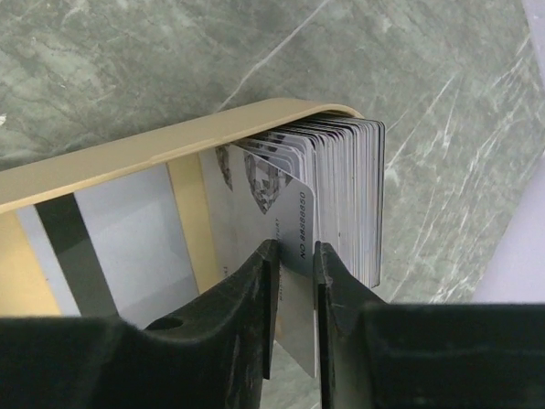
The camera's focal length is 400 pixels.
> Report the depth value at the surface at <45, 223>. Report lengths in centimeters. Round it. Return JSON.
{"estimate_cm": 15}
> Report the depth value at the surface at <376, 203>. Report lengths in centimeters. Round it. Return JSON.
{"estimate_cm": 17}
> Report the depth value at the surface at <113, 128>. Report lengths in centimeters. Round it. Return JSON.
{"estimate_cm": 16}
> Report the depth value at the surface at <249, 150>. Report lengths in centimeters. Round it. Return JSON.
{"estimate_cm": 15}
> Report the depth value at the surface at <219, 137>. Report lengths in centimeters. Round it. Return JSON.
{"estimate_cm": 14}
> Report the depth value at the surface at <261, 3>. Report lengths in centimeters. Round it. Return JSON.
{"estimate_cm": 18}
